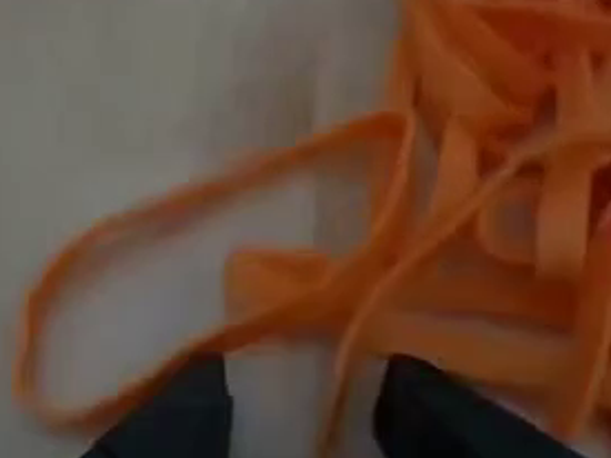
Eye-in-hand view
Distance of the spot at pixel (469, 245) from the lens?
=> 10.6 cm
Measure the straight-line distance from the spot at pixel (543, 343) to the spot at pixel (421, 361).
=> 1.6 cm
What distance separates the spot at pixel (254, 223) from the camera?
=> 10.8 cm
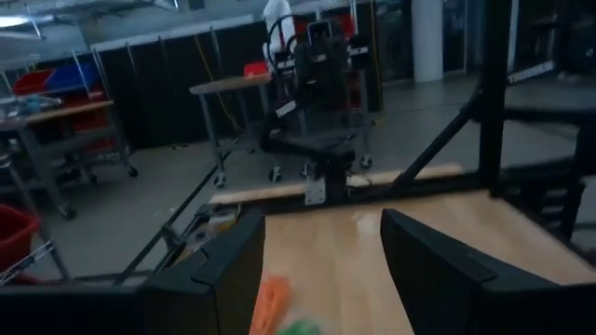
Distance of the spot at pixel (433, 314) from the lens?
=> 7.4 cm
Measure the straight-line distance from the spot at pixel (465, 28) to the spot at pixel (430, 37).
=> 66.7 cm
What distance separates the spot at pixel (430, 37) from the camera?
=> 512.8 cm
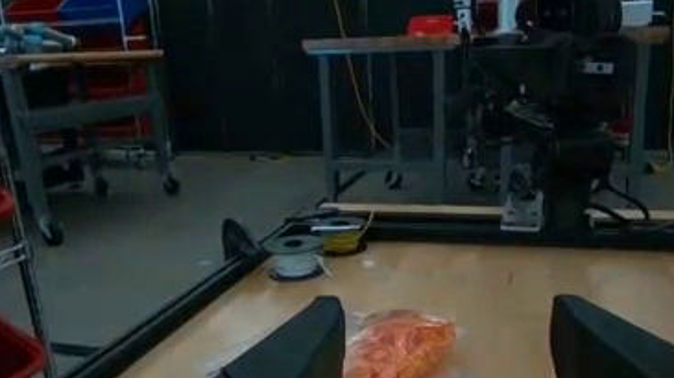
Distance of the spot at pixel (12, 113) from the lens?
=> 322.0 cm
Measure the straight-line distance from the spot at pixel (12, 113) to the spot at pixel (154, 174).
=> 152.9 cm
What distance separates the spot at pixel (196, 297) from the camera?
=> 62.1 cm
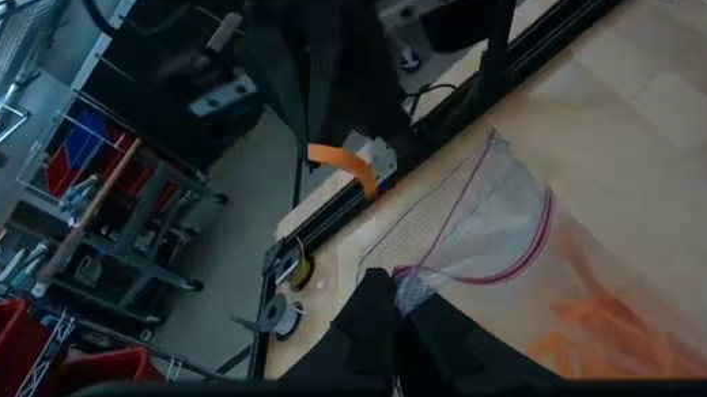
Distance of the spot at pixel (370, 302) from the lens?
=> 8.3 cm
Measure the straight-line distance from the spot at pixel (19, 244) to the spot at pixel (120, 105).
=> 144.9 cm
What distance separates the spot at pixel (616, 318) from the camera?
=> 33.3 cm
